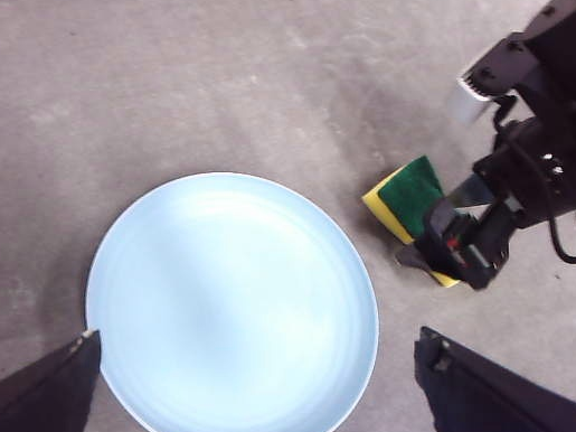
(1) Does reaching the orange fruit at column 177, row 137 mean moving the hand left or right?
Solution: I can't find the orange fruit in this picture.
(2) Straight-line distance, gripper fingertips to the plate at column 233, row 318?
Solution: 23.0 cm, roughly.
